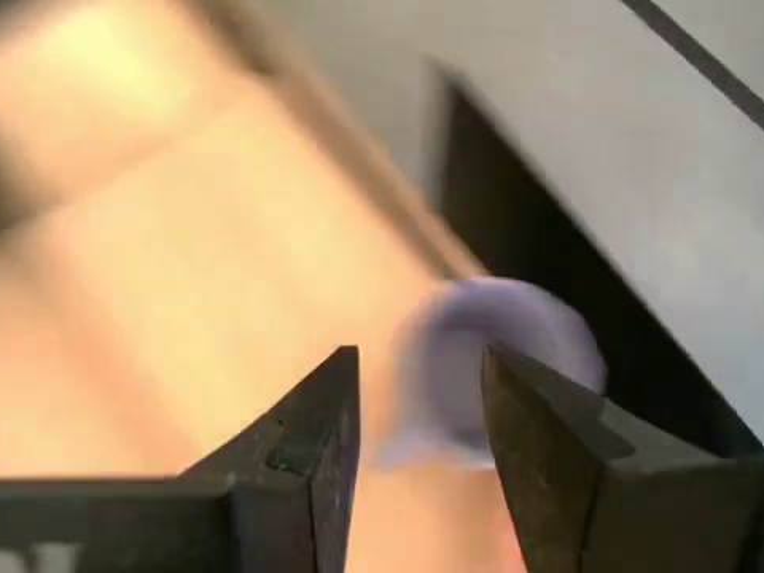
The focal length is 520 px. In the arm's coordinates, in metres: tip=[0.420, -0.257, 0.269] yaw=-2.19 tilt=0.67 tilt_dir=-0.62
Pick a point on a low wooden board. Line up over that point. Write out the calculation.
Low wooden board: pixel (83, 344)
Spot straight below the gripper: (386, 427)
Error right in the image: about -0.220 m
Error up in the image: about 0.059 m
Image right, in the arm's axes = (cos(yaw), sin(yaw)) = (cos(-2.19), sin(-2.19)) = (-0.580, -0.814)
Image up, in the arm's axes = (-sin(yaw), cos(yaw)) = (0.814, -0.580)
Move = error right * image right + error up * image up = -0.220 * (-0.580, -0.814) + 0.059 * (0.814, -0.580) = (0.176, 0.145) m
Target = tip + move = (0.420, -0.257) + (0.176, 0.145) = (0.596, -0.112) m
Length of the move = sqrt(0.176^2 + 0.145^2) = 0.228 m
Lined up before moving (within 0.02 m)? 0.228 >= 0.02, so no
